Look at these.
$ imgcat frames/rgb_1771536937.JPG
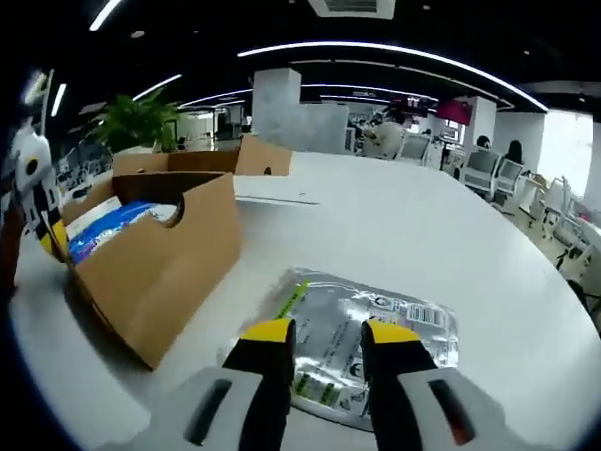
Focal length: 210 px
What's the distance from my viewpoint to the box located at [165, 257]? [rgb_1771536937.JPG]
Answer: 11.9 cm
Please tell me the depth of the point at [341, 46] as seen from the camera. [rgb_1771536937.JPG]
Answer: 292.6 cm
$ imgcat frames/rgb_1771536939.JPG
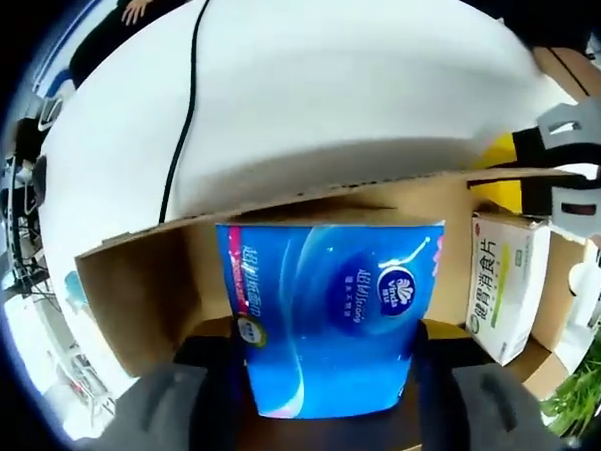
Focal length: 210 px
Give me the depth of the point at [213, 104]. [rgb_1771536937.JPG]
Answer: 452.7 cm
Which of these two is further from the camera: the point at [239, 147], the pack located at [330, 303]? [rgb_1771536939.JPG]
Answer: the point at [239, 147]
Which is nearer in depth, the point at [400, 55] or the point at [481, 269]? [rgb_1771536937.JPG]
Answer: the point at [481, 269]
